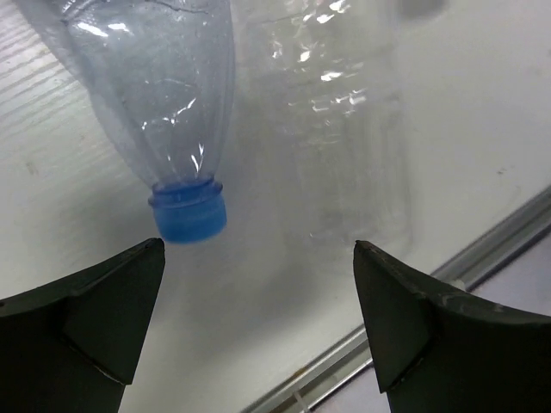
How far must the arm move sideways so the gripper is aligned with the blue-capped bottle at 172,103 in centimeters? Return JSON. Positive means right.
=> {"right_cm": -4.1}
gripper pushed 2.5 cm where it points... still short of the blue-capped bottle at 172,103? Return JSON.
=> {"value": true}
